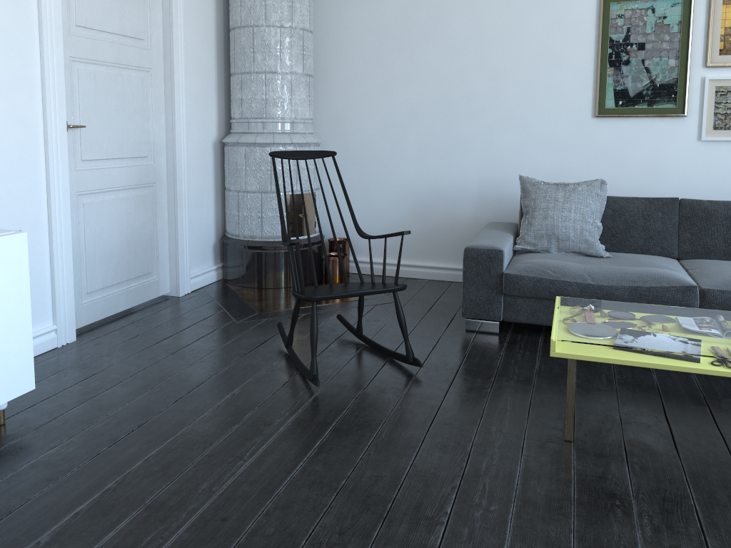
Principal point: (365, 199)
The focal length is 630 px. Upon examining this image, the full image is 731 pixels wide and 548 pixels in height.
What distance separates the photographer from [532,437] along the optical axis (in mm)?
2312

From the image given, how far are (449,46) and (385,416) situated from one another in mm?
2888

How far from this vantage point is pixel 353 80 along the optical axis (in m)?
4.79

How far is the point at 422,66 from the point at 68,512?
3.59 meters

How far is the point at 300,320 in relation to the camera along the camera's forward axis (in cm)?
369

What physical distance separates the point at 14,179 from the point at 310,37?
2273 mm

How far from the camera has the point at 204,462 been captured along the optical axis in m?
2.12

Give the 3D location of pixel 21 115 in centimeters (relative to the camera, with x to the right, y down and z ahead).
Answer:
(-163, -39, 297)

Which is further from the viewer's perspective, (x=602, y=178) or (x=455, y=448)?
(x=602, y=178)

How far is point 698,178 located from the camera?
4103 millimetres

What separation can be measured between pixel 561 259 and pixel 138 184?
2569mm

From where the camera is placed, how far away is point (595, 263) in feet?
11.6

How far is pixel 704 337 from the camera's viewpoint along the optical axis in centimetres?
983

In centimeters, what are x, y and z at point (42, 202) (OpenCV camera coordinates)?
(-160, 2, 311)

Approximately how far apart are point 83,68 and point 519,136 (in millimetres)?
2825

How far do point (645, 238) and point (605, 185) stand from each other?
402mm

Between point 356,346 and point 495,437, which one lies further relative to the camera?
point 356,346

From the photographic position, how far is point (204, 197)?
4.47 meters

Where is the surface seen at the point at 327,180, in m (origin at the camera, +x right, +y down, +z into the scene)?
(-0.30, -0.15, 4.93)

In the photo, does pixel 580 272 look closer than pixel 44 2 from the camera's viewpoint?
No

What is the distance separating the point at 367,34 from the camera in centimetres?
471

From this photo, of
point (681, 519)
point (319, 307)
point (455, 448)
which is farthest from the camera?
point (319, 307)

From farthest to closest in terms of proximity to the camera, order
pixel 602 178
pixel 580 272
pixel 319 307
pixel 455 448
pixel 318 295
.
pixel 602 178 → pixel 319 307 → pixel 580 272 → pixel 318 295 → pixel 455 448
